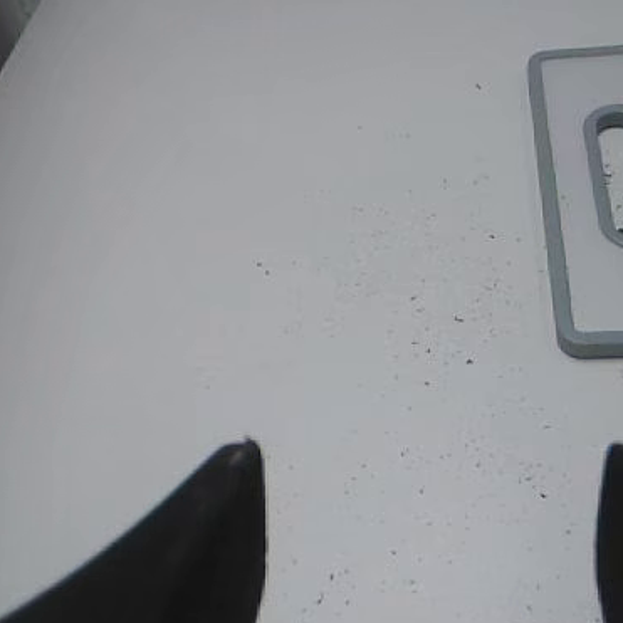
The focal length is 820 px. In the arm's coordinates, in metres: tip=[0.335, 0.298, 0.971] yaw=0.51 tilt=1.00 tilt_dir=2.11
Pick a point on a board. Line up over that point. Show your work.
Board: at (570, 269)
Spot straight below the gripper: below the picture
Offset right in the picture ≈ 0.067 m
Offset up in the picture ≈ 0.214 m
Picture right, in the arm's axes = (cos(yaw), sin(yaw)) = (cos(0.51), sin(0.51)) = (0.873, 0.488)
Picture up, in the arm's axes = (-sin(yaw), cos(yaw)) = (-0.488, 0.873)
Move = offset right · picture right + offset up · picture up = 0.067 · (0.873, 0.488) + 0.214 · (-0.488, 0.873) = (-0.046, 0.220) m
Goal = tip + move = (0.335, 0.298) + (-0.046, 0.220) = (0.289, 0.518) m
Distance to move = √((-0.046)² + 0.220²) = 0.225 m
Lined up to begin with (within 0.02 m)? 0.225 ≥ 0.02, so no
